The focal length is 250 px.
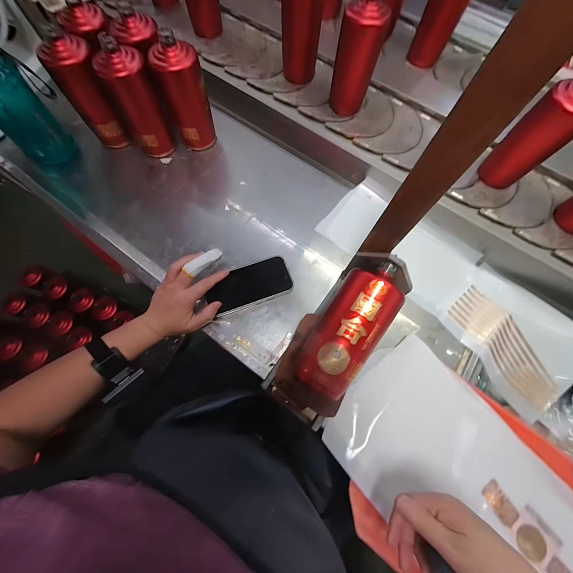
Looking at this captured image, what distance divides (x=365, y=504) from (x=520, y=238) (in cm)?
54.3

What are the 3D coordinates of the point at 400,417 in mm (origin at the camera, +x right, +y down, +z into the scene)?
(182, 208, 400)

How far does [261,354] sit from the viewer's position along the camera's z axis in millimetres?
419

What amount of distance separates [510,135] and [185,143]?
2.142ft

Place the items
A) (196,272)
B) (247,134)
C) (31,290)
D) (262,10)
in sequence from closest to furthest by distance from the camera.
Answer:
(196,272)
(247,134)
(262,10)
(31,290)

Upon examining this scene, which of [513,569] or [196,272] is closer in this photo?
[513,569]

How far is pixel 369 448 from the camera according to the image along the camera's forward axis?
38.5cm

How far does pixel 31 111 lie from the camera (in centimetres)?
46.7

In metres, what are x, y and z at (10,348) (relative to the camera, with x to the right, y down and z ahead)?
(-0.831, 0.187, 0.759)

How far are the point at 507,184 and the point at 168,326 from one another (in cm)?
69.6

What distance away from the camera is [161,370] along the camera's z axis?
2.963ft

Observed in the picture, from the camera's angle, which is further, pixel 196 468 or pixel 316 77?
pixel 316 77

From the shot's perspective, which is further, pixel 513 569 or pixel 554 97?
pixel 554 97

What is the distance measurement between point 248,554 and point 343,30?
2.456 feet

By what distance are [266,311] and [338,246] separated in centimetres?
19.1

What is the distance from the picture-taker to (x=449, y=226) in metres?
0.526

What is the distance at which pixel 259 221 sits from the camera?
20.46 inches

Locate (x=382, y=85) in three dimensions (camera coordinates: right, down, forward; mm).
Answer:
(234, -490, 616)

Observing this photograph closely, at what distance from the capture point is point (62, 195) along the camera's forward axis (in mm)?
519

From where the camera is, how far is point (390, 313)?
1.095ft

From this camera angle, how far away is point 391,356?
0.432 metres

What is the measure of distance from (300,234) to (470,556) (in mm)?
476

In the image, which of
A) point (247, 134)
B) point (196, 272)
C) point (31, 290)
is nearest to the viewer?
point (196, 272)
